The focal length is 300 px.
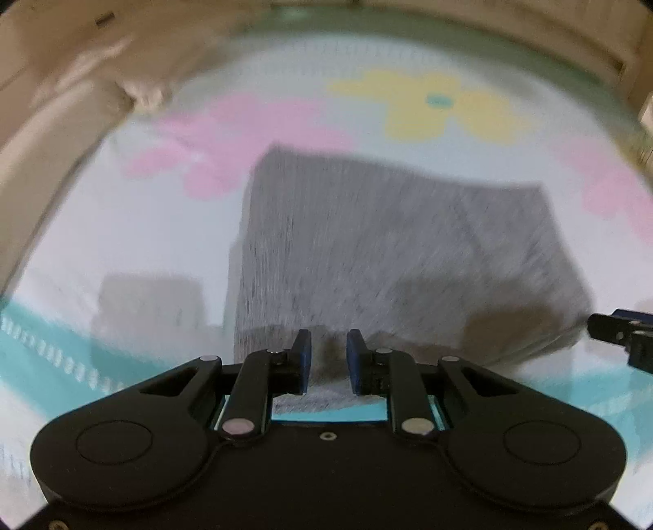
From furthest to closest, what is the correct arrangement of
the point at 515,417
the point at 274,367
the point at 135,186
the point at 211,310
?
the point at 135,186, the point at 211,310, the point at 274,367, the point at 515,417

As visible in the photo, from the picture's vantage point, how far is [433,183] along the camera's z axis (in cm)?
26.4

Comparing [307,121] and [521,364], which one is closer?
[521,364]

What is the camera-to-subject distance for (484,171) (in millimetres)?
336

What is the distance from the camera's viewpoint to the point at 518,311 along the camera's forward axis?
196mm

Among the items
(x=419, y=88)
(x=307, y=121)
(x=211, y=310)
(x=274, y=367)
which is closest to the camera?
(x=274, y=367)

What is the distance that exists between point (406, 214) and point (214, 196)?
19.7cm

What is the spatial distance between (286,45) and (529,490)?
0.78m

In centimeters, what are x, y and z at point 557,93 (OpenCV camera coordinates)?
(62.1, -47.5, 55.0)

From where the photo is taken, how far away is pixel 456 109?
0.42 meters

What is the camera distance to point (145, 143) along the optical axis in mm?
356

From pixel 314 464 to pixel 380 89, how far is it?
0.52 m

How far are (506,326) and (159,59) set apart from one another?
0.71 metres

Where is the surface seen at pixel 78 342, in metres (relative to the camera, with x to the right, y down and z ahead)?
(-0.236, 0.070, 0.204)

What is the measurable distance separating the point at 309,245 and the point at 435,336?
0.366ft

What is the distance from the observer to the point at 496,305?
198 millimetres

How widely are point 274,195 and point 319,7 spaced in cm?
95.6

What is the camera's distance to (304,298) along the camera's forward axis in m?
0.20

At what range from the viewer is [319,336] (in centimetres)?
18.6

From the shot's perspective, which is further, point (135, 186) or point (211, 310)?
point (135, 186)

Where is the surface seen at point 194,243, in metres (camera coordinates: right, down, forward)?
(-0.129, -0.023, 0.267)

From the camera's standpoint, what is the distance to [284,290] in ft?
0.68
